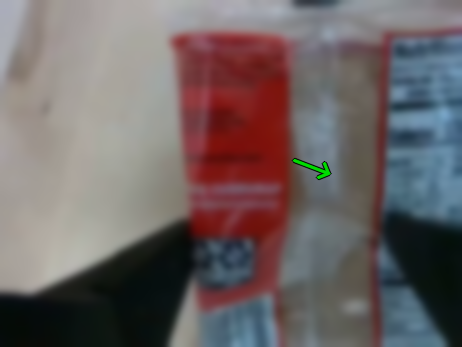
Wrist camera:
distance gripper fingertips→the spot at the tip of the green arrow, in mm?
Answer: roughly 24 millimetres
